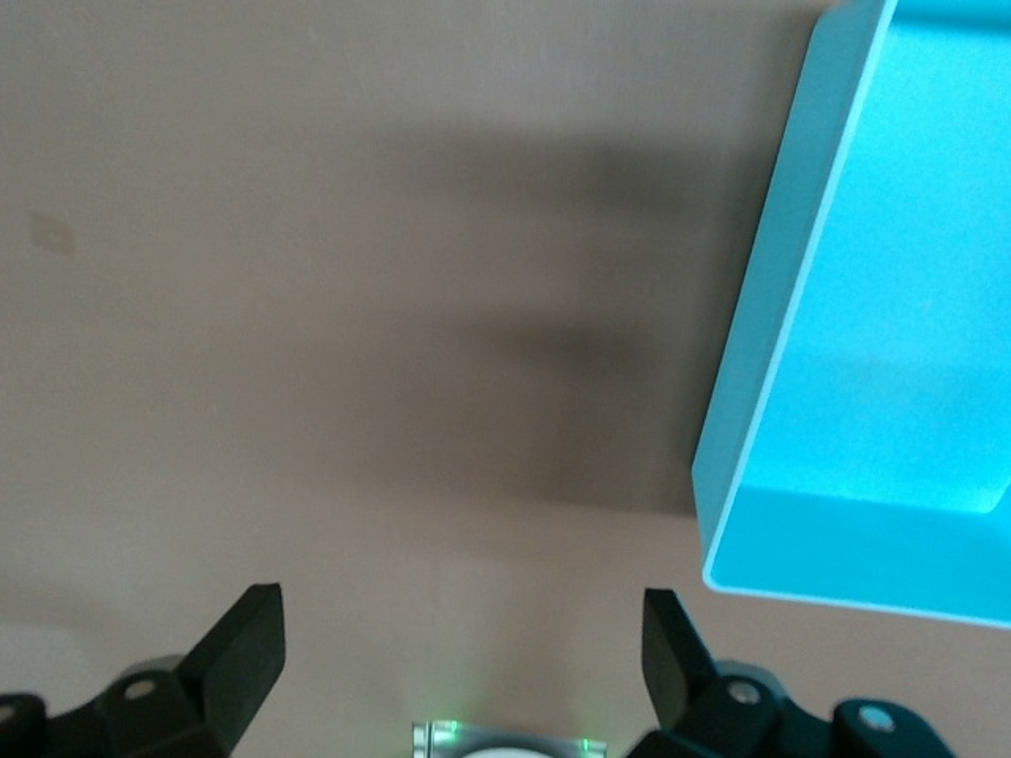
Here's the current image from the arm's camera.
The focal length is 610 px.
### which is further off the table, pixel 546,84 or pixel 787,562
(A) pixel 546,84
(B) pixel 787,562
(B)

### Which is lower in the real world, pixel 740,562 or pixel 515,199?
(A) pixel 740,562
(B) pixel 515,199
(B)

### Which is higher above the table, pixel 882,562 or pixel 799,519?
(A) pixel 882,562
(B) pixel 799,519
(A)

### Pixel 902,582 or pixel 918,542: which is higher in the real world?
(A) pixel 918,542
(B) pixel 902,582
(B)

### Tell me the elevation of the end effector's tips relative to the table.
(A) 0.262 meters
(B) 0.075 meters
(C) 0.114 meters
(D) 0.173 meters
(A)

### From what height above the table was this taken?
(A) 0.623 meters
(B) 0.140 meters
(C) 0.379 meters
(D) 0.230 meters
(C)

